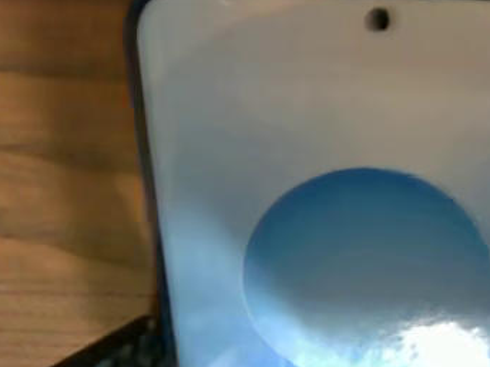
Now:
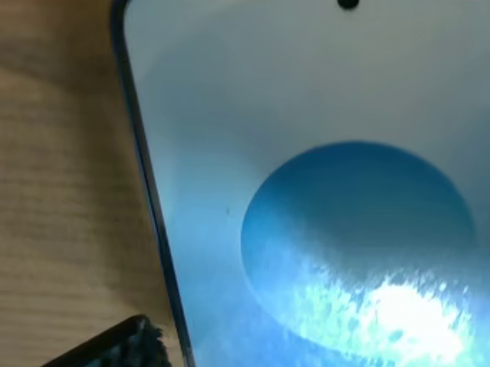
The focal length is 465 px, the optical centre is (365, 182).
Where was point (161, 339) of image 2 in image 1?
on the gripper
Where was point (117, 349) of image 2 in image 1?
on the gripper
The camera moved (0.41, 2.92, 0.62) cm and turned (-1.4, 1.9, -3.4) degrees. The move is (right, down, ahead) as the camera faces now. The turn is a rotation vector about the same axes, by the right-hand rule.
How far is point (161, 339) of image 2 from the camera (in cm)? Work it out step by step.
Same point in image 1: it moves with the camera, so can't triangulate
Estimated depth ≈ 8.5 cm
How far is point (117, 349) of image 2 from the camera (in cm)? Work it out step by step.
Same point in image 1: it moves with the camera, so can't triangulate
Estimated depth ≈ 8.4 cm
